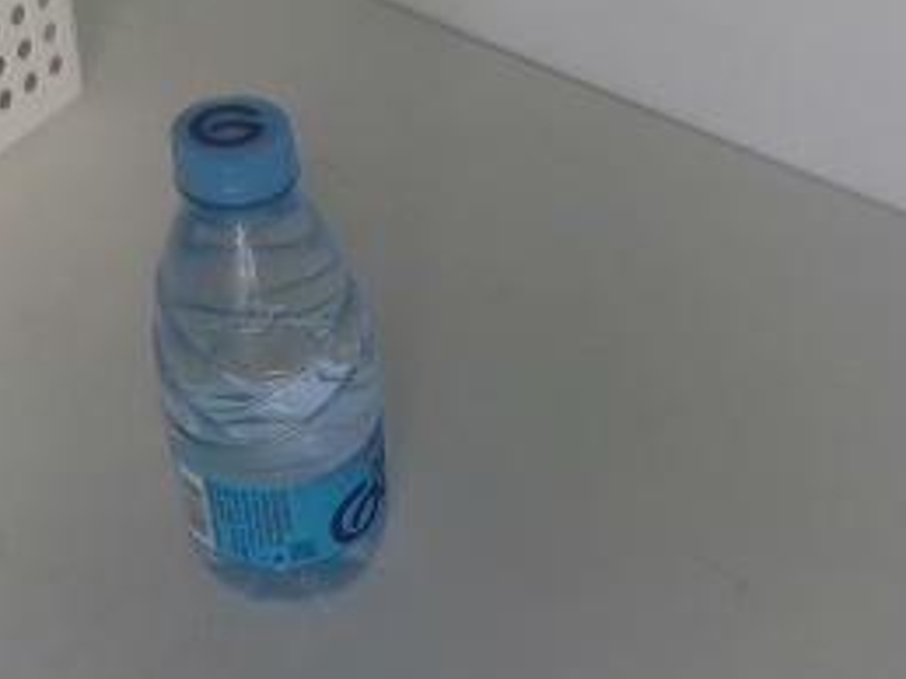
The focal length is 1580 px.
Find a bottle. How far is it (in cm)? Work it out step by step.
Location: (267, 362)
Edges: (160, 363), (367, 331)
Size in pixels = sqrt((367 - 160)**2 + (363 - 331)**2) = 209 px
True size ~ 6.1 cm
Distance from the camera = focal length * true size / size in pixels = 1580 * 6.1 / 209 = 46.1 cm
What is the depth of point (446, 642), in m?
0.519
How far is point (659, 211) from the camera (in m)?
0.676
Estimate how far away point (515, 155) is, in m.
0.701
